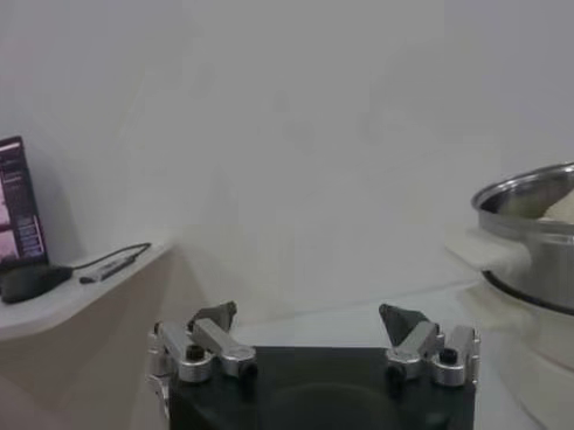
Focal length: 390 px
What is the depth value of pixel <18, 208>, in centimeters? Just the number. 73.2
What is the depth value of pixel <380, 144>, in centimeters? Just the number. 68.0
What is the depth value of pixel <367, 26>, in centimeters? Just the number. 64.7
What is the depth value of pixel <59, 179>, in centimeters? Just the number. 78.3
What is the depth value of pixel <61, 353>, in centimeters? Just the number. 86.2
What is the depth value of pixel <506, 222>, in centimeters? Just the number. 32.6
